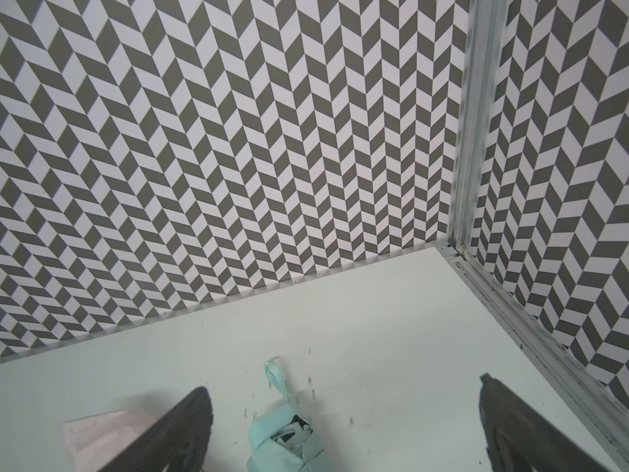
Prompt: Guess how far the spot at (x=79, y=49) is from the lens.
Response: About 31.4 cm.

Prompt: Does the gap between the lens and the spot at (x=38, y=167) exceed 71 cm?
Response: No

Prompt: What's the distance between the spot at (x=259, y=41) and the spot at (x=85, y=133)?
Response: That's roughly 24.8 cm.

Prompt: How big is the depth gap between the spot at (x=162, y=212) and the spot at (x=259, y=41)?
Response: My estimate is 8.3 cm.

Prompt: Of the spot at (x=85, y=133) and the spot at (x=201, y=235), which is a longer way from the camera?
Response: That's the spot at (x=201, y=235).

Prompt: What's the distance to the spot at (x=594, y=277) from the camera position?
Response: Its depth is about 27.3 cm.

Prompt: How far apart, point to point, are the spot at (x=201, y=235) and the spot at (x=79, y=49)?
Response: Best guess: 24.7 cm.

